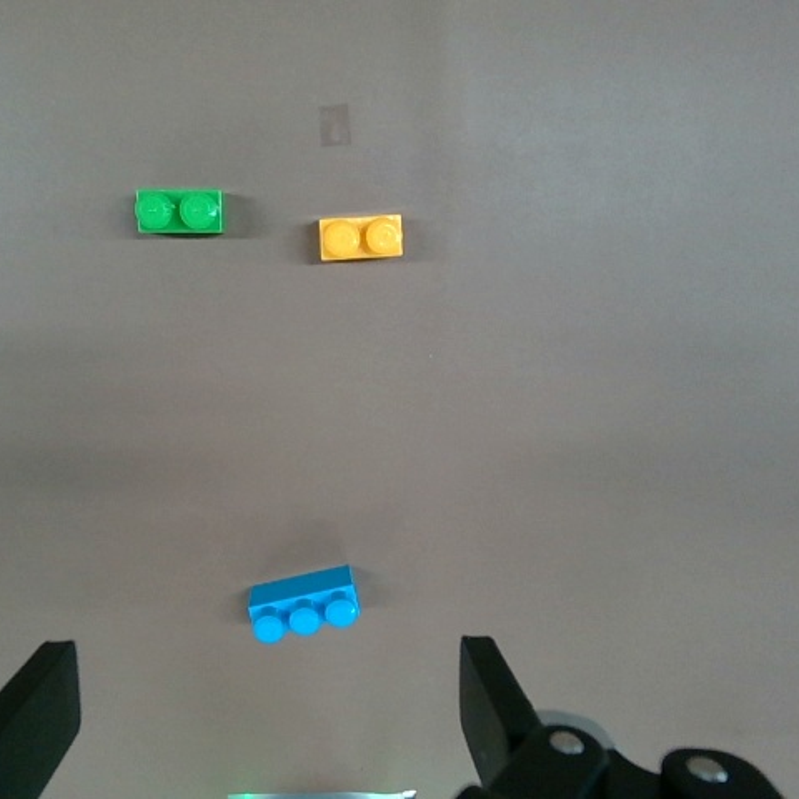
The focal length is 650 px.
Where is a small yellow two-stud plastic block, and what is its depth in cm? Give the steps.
Location: (347, 237)
Opposite edges: (320, 239), (401, 236)
Span in pixels = √((401 − 320)² + (239 − 236)²) = 81 px
Real span ≈ 6.2 cm
Distance from the camera = focal length × real span / span in pixels = 650 × 6.2 / 81 = 49.8 cm
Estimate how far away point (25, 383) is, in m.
0.54
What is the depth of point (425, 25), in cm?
49.1
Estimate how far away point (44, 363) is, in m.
0.54
